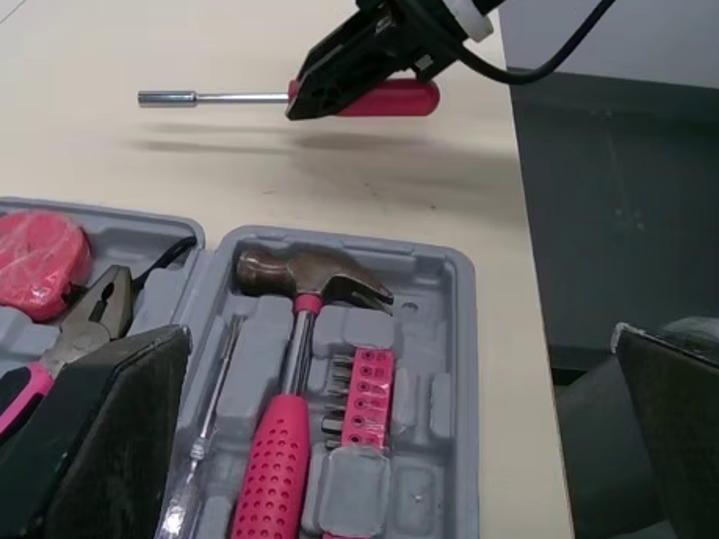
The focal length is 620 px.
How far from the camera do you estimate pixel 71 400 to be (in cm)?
6.8

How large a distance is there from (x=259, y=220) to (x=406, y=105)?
112mm

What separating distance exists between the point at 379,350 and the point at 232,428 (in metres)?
0.066

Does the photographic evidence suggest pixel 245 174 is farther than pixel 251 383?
Yes

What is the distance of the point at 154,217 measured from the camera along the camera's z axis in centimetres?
29.8

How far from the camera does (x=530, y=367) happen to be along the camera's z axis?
0.277 metres

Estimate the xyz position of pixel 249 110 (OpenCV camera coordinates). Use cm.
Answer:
(-7.1, -10.3, 40.3)

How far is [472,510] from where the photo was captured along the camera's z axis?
0.212 meters

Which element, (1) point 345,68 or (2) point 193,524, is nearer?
(2) point 193,524

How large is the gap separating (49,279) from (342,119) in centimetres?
20.8

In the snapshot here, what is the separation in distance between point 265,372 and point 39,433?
0.184 m

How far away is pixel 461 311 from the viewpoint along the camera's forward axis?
0.269m

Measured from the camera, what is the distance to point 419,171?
0.369 meters

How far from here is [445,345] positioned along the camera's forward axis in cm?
26.8

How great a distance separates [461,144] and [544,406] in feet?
0.617

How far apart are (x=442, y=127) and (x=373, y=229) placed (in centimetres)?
11.0

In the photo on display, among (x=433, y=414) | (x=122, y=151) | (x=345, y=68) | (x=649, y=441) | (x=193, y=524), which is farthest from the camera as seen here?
(x=122, y=151)

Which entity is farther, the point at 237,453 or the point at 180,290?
the point at 180,290

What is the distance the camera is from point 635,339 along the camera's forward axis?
0.097m

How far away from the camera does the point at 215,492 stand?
0.217 meters

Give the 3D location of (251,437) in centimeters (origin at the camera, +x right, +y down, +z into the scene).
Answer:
(-4.0, 6.4, 23.1)

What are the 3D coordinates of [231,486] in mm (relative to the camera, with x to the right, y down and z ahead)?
(-46, 78, 218)

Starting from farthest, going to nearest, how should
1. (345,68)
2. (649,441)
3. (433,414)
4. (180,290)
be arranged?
(345,68) > (180,290) > (433,414) > (649,441)
